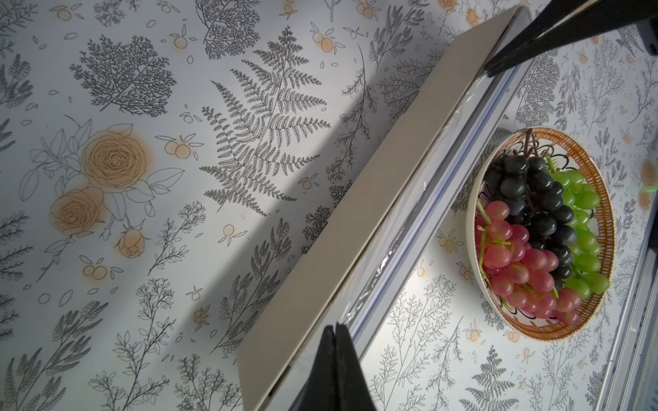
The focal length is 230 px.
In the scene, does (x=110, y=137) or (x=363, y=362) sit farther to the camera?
(x=363, y=362)

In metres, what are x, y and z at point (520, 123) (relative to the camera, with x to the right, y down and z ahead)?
(0.231, -0.093, 0.283)

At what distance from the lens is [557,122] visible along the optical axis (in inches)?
11.87

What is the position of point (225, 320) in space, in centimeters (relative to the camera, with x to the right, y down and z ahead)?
(-8.5, 8.7, 18.4)

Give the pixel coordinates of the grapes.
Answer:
(534, 199)

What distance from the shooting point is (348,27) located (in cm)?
22.5

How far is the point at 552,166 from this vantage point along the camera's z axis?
258 mm

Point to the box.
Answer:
[355,213]

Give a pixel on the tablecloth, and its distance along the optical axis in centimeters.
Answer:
[142, 249], 17.1 centimeters

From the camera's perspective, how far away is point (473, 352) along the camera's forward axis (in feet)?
0.812

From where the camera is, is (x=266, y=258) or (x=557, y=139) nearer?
(x=266, y=258)

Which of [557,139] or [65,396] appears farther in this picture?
[557,139]

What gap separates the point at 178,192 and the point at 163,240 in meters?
0.035

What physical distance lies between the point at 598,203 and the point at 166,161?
412 millimetres

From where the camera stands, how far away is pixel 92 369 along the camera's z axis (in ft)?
0.525

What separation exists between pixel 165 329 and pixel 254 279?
70 millimetres

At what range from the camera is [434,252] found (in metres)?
0.240

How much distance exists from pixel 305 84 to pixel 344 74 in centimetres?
4.0

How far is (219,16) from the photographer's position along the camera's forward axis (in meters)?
0.193

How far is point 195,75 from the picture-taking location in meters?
0.186
